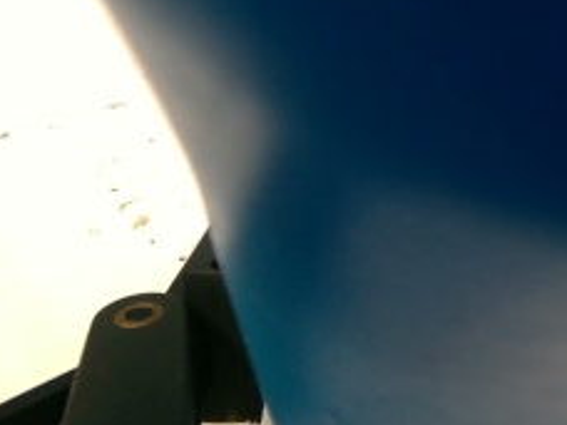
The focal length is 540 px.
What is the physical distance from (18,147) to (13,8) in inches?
3.95

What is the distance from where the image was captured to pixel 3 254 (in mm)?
197

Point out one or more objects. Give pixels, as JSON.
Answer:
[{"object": "bottle", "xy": [530, 140]}]

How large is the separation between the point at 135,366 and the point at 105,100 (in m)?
0.193

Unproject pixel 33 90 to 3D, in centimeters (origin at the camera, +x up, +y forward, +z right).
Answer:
(5.3, 24.6, -10.6)

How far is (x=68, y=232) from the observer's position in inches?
7.87

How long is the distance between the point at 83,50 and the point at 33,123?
0.047 meters

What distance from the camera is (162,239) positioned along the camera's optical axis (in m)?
0.195

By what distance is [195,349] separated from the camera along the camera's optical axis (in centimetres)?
7.5

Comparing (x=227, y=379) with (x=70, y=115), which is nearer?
(x=227, y=379)

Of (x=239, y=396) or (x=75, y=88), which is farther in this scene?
(x=75, y=88)

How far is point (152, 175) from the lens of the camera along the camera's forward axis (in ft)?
0.696

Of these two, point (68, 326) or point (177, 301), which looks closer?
point (177, 301)

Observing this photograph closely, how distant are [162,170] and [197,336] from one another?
5.59 inches

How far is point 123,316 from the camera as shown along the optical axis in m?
0.077

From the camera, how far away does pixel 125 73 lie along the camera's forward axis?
0.815 ft

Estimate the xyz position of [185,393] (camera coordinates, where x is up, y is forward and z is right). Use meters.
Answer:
(-0.020, 0.062, -0.010)

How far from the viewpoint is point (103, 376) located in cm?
6.5
